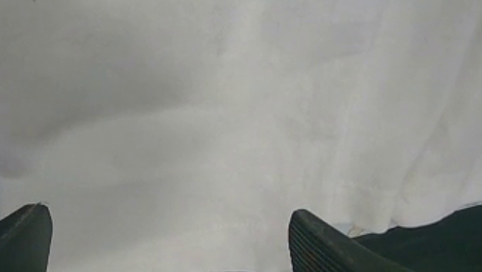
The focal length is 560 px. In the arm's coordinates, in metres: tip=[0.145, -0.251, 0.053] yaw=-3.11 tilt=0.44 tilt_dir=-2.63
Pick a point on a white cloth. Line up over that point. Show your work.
White cloth: pixel (353, 13)
Going straight down, the gripper lands at: (117, 135)
Error right in the picture ≈ 0.081 m
Error up in the picture ≈ 0.030 m
Picture right, in the arm's axes = (cos(yaw), sin(yaw)) = (cos(-3.11), sin(-3.11)) = (-1.000, -0.032)
Picture up, in the arm's axes = (-sin(yaw), cos(yaw)) = (0.032, -1.000)
Move = error right * picture right + error up * picture up = 0.081 * (-1.000, -0.032) + 0.030 * (0.032, -1.000) = (-0.080, -0.033) m
New position = tip + move = (0.145, -0.251) + (-0.080, -0.033) = (0.065, -0.284) m
Length of the move = sqrt((-0.080)^2 + (-0.033)^2) = 0.087 m
Lined up before the move (within 0.02 m)? 0.087 >= 0.02, so no
